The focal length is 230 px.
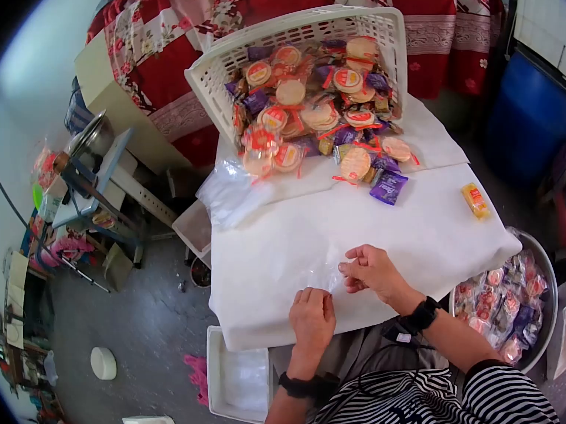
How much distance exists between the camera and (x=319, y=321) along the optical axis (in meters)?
0.324

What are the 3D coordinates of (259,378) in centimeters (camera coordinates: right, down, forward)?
(-9.0, 54.2, 59.6)

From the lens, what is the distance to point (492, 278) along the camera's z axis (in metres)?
0.562

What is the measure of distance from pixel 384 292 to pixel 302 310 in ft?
0.430

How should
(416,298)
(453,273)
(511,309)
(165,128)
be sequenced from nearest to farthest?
(416,298), (453,273), (511,309), (165,128)

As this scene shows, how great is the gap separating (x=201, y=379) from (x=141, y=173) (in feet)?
2.958

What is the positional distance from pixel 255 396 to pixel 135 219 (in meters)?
1.328

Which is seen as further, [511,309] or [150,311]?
[150,311]

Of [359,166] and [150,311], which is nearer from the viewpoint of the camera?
[359,166]

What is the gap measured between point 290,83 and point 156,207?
737 millimetres

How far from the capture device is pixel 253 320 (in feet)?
1.402

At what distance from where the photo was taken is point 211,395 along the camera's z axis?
55.2 cm

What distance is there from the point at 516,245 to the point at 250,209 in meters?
0.661

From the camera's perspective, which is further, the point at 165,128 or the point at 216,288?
the point at 165,128

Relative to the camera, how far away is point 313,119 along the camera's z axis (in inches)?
20.91

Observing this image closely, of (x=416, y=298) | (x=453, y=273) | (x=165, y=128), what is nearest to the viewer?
(x=416, y=298)

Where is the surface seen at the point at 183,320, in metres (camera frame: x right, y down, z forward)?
(-0.491, 0.506, 0.934)

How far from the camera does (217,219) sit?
1.871 feet

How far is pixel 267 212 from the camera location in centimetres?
53.3

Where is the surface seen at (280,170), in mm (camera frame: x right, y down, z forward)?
(-7, -104, 571)

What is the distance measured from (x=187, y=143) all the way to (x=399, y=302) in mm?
1077

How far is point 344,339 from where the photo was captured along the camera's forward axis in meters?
0.461

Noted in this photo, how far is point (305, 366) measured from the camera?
0.306 m
